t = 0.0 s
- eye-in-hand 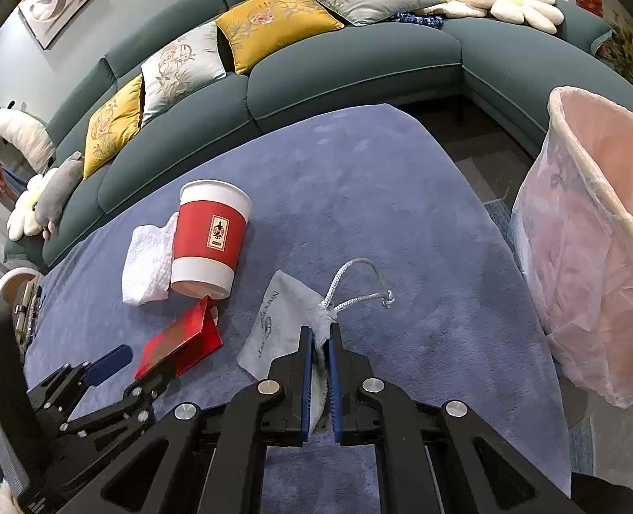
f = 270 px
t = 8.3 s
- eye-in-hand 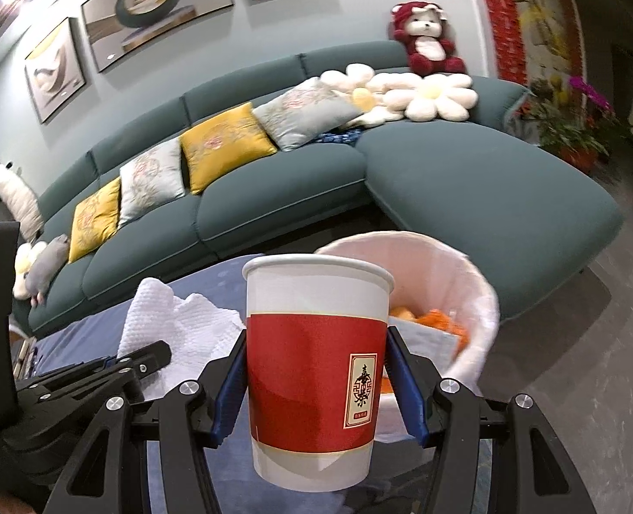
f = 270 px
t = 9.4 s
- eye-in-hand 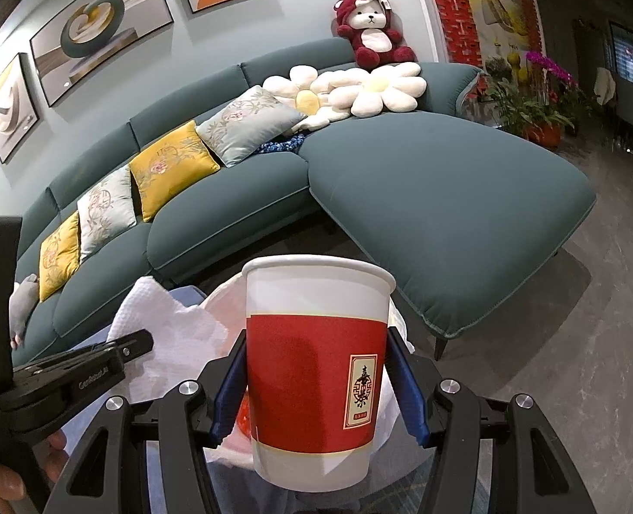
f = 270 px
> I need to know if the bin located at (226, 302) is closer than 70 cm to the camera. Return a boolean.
True
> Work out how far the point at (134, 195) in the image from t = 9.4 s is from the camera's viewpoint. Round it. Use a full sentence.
Looking through the camera, the point at (134, 195) in the image from t = 9.4 s is about 111 cm away.
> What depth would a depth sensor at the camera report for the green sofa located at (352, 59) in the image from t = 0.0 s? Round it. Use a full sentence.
Relative to the camera, the green sofa located at (352, 59) in the image from t = 0.0 s sits at a depth of 60 cm.
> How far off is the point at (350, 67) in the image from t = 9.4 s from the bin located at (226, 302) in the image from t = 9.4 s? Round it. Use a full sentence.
As the crow flies, the bin located at (226, 302) in the image from t = 9.4 s to the point at (350, 67) in the image from t = 9.4 s is 159 cm.
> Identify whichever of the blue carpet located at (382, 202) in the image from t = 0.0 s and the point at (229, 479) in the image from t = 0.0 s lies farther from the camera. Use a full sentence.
Between the blue carpet located at (382, 202) in the image from t = 0.0 s and the point at (229, 479) in the image from t = 0.0 s, the object deeper in the scene is the blue carpet located at (382, 202) in the image from t = 0.0 s.
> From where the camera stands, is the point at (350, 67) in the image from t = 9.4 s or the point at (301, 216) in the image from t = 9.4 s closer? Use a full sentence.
Between the point at (350, 67) in the image from t = 9.4 s and the point at (301, 216) in the image from t = 9.4 s, the one that comes first in depth is the point at (301, 216) in the image from t = 9.4 s.
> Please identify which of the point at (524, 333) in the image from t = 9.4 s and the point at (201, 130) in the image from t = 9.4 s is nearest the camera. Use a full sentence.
Between the point at (524, 333) in the image from t = 9.4 s and the point at (201, 130) in the image from t = 9.4 s, the one closer to the camera is the point at (524, 333) in the image from t = 9.4 s.
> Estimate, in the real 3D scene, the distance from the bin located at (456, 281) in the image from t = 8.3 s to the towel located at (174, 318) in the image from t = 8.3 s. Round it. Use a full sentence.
The actual distance between the bin located at (456, 281) in the image from t = 8.3 s and the towel located at (174, 318) in the image from t = 8.3 s is close to 32 cm.
